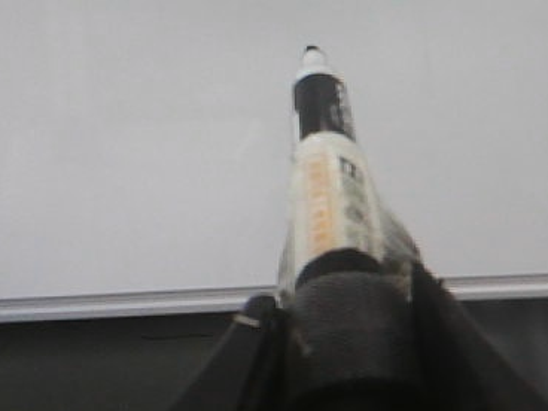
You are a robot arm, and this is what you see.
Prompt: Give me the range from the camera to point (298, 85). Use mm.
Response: 175 mm

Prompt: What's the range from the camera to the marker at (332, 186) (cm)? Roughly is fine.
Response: 13 cm

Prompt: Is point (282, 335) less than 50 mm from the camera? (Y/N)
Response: N

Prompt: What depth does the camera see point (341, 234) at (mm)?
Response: 123 mm

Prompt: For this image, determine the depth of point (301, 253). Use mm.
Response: 124 mm

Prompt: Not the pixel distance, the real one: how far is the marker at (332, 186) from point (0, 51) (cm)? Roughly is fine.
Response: 30 cm

